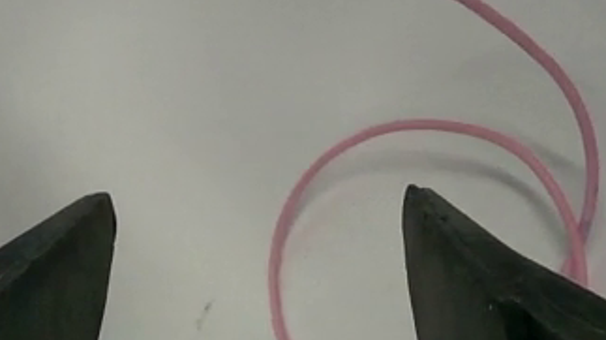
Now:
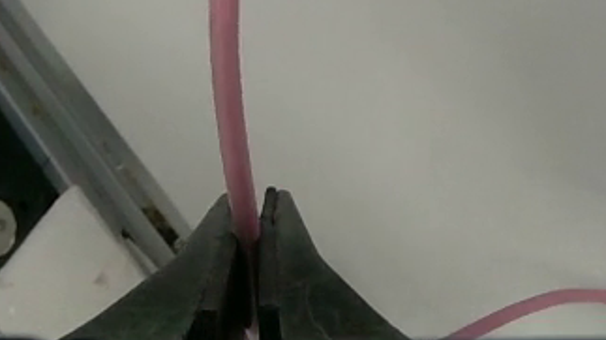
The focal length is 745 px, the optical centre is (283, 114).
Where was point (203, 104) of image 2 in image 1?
out of view
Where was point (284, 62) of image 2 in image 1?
out of view
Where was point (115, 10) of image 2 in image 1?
out of view
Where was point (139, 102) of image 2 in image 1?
out of view
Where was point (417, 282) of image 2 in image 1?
out of view
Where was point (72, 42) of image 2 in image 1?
out of view
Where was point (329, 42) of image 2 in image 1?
out of view
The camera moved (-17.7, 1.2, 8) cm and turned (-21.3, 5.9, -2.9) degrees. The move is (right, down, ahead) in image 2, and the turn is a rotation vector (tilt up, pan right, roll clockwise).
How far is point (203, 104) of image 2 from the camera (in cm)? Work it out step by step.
In image 1: out of view, so can't triangulate
Estimated depth ~ 33.8 cm
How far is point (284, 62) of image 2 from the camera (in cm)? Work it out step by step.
In image 1: out of view, so can't triangulate
Estimated depth ~ 32.0 cm
